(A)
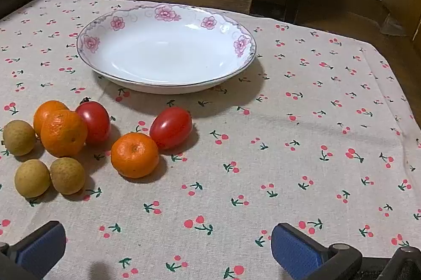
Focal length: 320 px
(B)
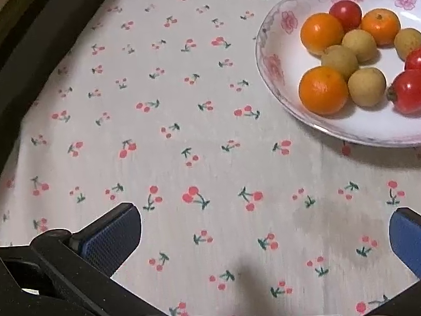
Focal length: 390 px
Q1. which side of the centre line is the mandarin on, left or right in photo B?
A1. right

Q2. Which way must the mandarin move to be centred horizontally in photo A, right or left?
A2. right

